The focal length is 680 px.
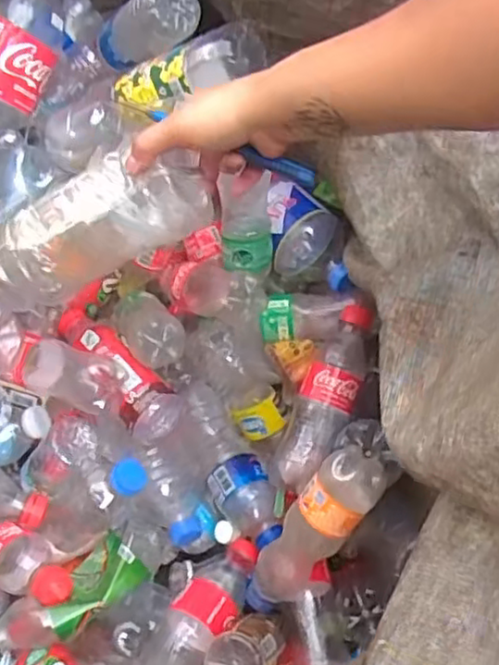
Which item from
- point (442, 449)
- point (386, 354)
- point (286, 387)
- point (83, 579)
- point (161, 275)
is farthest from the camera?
point (161, 275)

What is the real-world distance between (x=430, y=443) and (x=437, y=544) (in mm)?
129

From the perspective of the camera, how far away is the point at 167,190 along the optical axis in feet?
1.617

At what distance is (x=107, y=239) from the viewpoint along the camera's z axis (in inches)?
20.17

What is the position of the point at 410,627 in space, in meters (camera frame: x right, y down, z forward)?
(0.112, 0.206, 0.478)

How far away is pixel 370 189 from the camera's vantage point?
68.0 centimetres

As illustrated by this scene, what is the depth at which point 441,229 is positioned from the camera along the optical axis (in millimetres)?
609

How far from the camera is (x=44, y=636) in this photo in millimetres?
587

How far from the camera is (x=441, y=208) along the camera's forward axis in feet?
2.025

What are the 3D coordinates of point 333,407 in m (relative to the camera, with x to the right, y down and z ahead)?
(0.080, 0.072, 0.652)

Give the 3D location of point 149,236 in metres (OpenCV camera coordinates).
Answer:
(-0.076, -0.073, 0.513)

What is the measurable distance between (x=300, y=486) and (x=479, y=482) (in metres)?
0.268

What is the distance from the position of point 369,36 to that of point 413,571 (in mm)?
366

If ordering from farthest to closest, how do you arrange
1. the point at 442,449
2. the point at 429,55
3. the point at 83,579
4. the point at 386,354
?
the point at 83,579 > the point at 386,354 > the point at 442,449 > the point at 429,55

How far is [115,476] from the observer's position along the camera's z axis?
617 mm

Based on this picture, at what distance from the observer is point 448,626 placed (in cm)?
47.3

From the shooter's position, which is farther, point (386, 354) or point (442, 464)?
point (386, 354)

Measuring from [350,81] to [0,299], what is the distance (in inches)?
14.19

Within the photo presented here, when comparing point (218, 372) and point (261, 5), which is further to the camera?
point (218, 372)

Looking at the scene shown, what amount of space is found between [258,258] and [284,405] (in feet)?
0.513

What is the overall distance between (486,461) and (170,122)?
11.44 inches

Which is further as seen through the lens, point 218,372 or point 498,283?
point 218,372

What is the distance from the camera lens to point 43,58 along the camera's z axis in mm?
735
